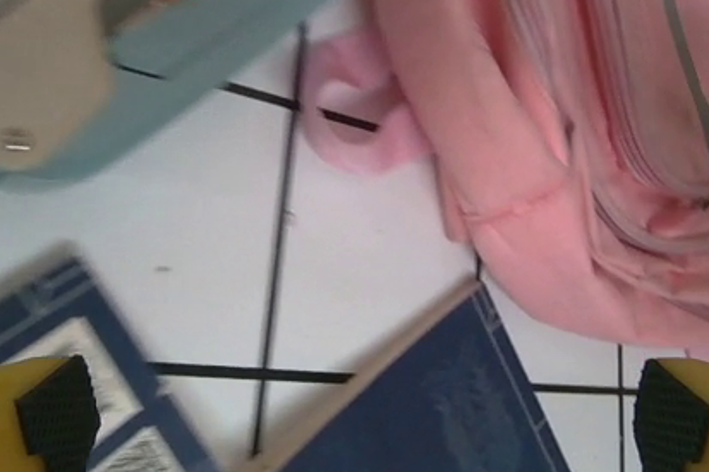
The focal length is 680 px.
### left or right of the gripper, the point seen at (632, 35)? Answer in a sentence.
With respect to the fingers, the point seen at (632, 35) is located on the right.

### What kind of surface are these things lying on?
White tiles with dark grout lines

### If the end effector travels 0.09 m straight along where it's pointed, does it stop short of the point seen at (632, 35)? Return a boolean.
True

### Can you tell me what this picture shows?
A gripper's view of a white tiled surface with a pink fabric item with zippers, two dark blue book-like items, and a blurry light blue and beige object.

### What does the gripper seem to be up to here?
It seems to be moving over the scattered items, perhaps to pick one up or pack them into the pink item.

